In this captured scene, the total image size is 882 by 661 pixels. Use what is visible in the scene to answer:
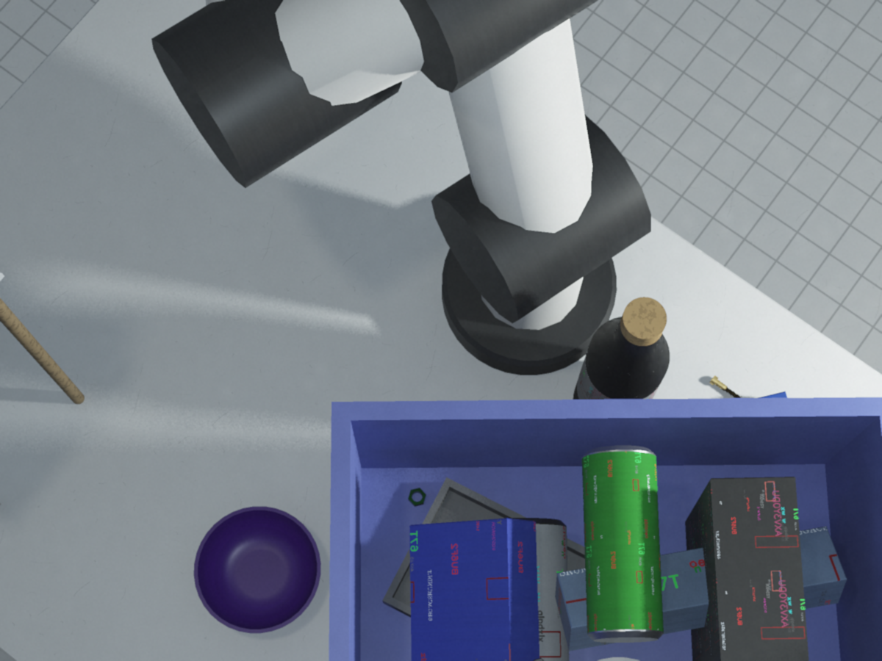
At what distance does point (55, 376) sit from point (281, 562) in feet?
0.750

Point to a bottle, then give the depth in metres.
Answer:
(626,355), 1.123 metres

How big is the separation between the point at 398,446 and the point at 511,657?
18.7 cm

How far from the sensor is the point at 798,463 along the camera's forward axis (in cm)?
128.3

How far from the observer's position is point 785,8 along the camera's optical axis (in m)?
2.247

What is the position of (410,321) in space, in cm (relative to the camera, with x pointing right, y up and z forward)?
(-2.5, 0.8, 132.4)

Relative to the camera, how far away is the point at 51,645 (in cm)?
124.8

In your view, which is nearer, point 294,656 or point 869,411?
point 869,411

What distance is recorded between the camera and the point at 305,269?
4.386 feet

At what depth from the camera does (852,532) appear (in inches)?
47.45

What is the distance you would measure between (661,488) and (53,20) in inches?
52.03

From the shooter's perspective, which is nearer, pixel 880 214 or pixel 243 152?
pixel 243 152

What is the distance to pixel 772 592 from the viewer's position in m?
1.084

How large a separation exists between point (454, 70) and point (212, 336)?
48.3 centimetres

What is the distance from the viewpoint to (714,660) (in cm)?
110.5

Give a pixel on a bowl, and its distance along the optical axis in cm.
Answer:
(257, 569), 126.1 cm

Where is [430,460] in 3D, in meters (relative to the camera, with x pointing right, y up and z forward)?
(-0.008, -0.103, 1.261)

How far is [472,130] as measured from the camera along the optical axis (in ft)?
3.354
